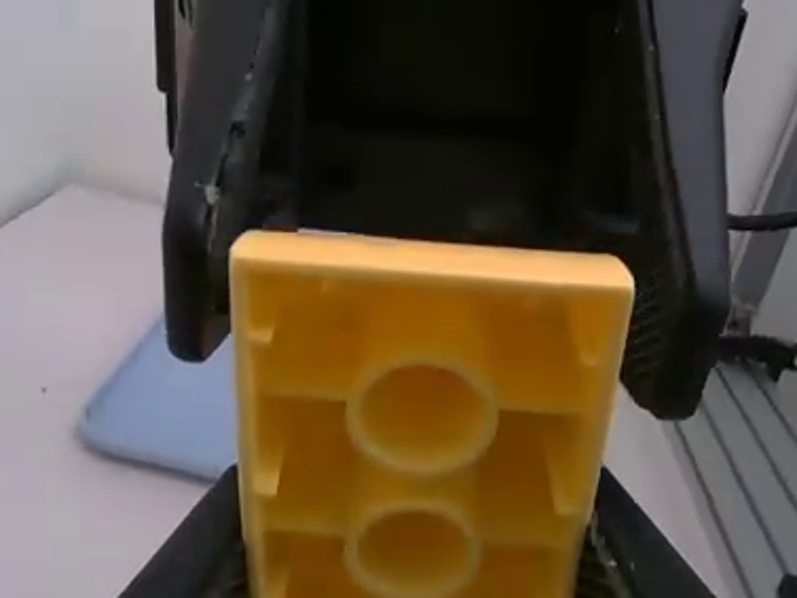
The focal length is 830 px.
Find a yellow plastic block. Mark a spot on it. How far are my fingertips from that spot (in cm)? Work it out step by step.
Where the fingertips would meet: at (419, 506), depth ≈ 9.5 cm
Yellow plastic block: at (425, 468), depth ≈ 7.2 cm
Forward = object depth - fingertip depth = 7.2 - 9.5 = -2.3 cm
Right of the fingertips ≈ 0.0 cm
Down from the fingertips ≈ -1.1 cm
Straight-line distance = sqrt(forward^2 + right^2 + down^2) = sqrt((-2.3)^2 + 0.0^2 + (-1.1)^2) = 2.5 cm
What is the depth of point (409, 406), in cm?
7.4
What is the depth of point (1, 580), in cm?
43.8
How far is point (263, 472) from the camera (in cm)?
7.4
